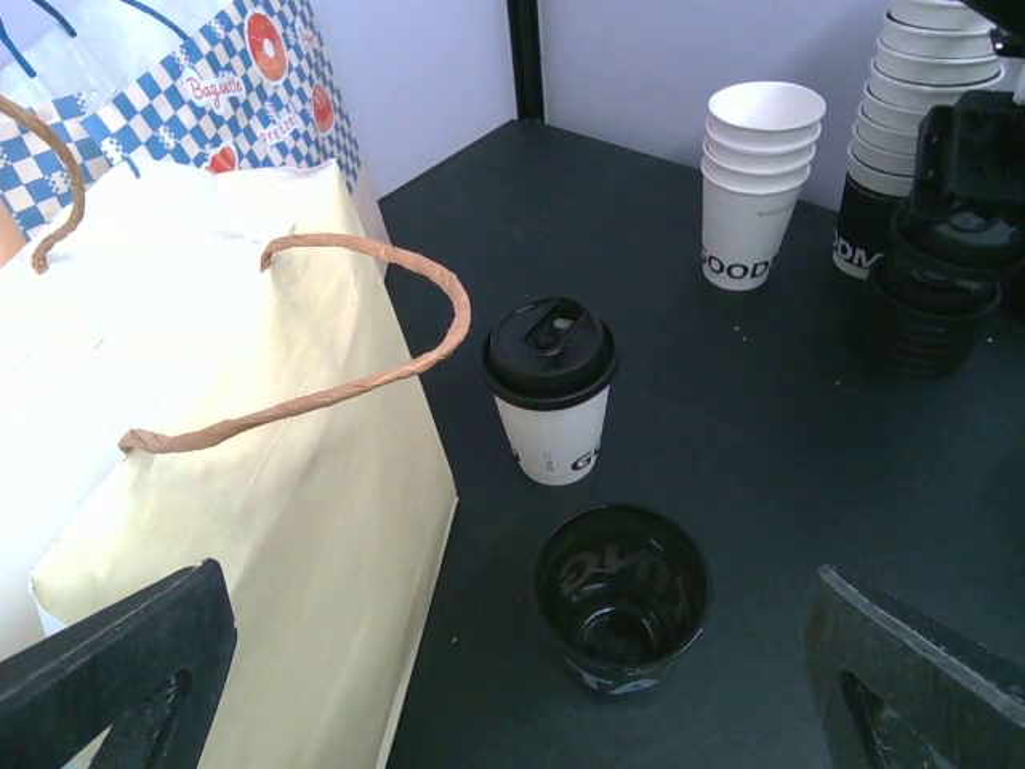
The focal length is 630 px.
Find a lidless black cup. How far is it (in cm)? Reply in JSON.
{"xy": [620, 577], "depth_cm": 37.6}
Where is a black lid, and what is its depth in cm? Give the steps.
Location: (550, 356)
Edges: (485, 377), (611, 335)
Apparent span = √((611 - 485)² + (377 - 335)²) = 133 px
True span ≈ 8.3 cm
Depth = focal length × true span / apparent span = 630 × 8.3 / 133 = 39.3 cm
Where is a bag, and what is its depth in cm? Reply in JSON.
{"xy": [322, 505], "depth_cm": 24.8}
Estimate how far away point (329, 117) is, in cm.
52.8
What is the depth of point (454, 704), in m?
0.367
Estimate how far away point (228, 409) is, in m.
0.192
